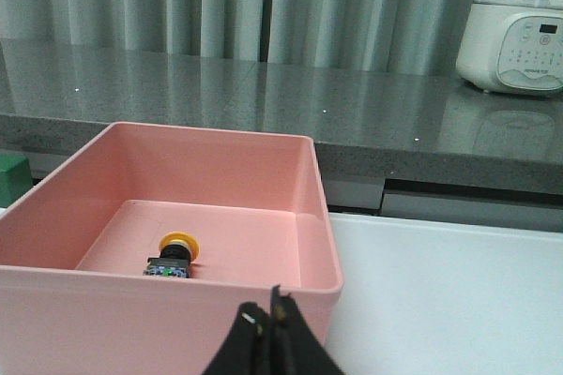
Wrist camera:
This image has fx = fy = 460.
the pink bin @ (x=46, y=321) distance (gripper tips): 22.5 centimetres
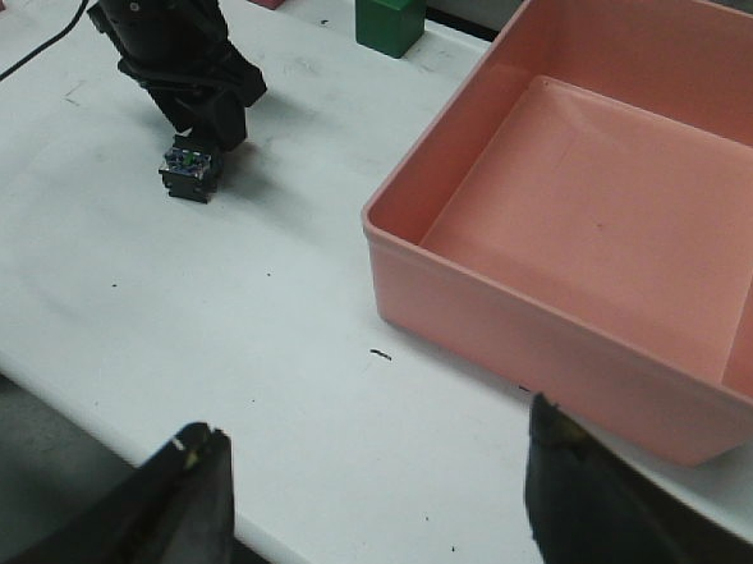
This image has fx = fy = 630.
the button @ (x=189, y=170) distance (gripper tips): 39.3 centimetres
